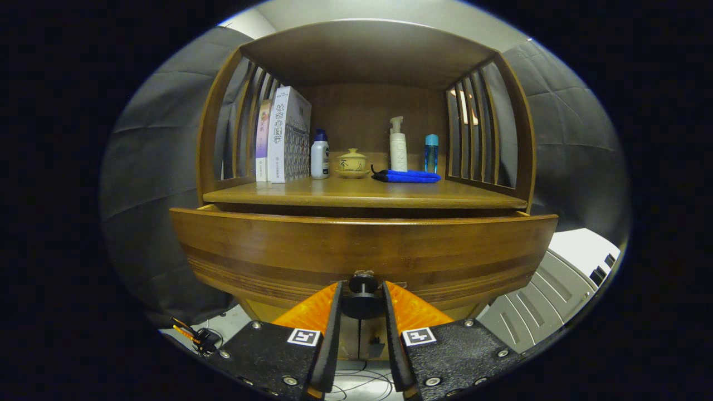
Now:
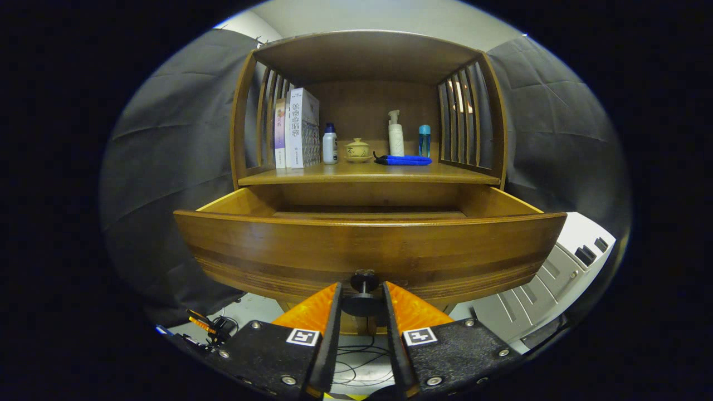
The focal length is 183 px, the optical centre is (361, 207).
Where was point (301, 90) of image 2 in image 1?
[287, 89]
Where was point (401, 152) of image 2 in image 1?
[404, 167]
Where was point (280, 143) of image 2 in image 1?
[262, 151]
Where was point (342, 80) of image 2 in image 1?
[339, 83]
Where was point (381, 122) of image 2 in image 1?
[381, 130]
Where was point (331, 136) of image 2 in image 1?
[321, 145]
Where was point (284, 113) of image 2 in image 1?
[268, 116]
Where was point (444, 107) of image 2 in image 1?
[454, 115]
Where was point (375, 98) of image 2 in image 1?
[375, 103]
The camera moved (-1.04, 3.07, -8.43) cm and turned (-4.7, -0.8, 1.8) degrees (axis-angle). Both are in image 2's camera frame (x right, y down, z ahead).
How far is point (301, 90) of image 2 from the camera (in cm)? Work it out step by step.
Same point in image 1: (287, 89)
Lens distortion: too large to triangulate
Depth by eye: about 34.6 cm
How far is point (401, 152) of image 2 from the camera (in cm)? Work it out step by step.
Same point in image 1: (404, 167)
Lens distortion: too large to triangulate
Depth by eye: about 52.2 cm
